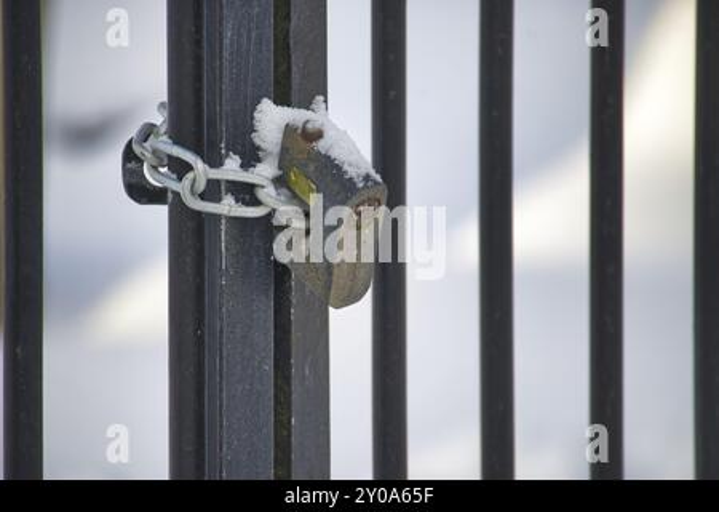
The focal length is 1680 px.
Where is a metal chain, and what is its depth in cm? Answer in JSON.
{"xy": [202, 175], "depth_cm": 76.7}
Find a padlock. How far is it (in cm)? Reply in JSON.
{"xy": [333, 194], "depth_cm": 78.7}
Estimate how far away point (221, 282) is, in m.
0.809
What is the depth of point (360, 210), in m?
0.793
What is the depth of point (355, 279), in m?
0.799
